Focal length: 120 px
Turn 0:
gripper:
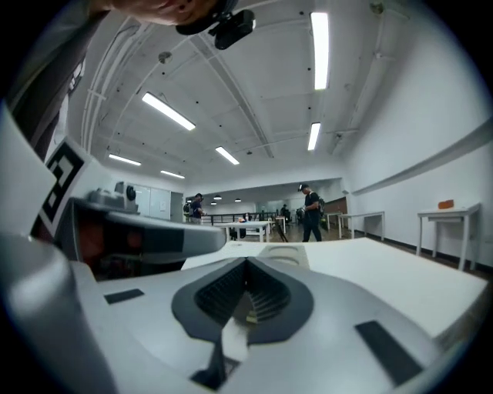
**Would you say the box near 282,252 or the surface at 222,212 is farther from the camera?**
The surface at 222,212.

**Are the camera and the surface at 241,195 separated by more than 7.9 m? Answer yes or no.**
No.

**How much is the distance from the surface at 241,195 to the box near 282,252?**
5.31 m.

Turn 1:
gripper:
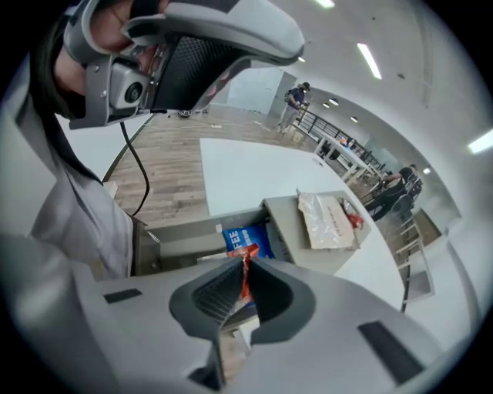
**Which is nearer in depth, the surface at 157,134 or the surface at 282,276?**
The surface at 282,276.

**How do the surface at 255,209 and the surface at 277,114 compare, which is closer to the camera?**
The surface at 255,209.

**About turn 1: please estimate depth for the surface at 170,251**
0.12 m.

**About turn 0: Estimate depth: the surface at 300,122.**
2.77 m.

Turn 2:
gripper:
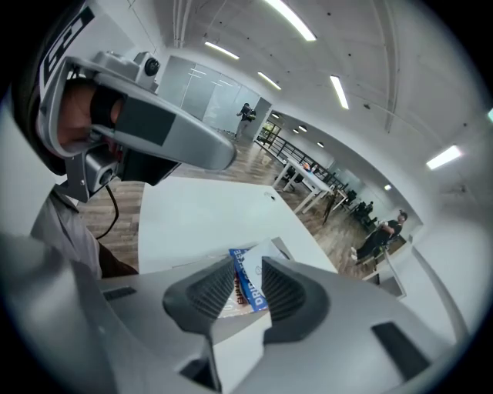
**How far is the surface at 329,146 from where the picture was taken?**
4.14 m.

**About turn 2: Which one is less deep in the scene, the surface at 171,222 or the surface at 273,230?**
The surface at 171,222.

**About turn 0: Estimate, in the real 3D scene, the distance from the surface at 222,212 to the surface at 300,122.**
4.95 m.

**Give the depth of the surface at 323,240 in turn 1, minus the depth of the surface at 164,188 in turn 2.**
-0.19 m.

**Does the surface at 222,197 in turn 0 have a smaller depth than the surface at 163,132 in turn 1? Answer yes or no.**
No.

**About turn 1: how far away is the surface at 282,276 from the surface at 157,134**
2.48 m.

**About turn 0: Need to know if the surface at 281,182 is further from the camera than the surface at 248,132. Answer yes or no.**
Yes.

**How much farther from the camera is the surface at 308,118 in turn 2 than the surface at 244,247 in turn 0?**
3.24 m.

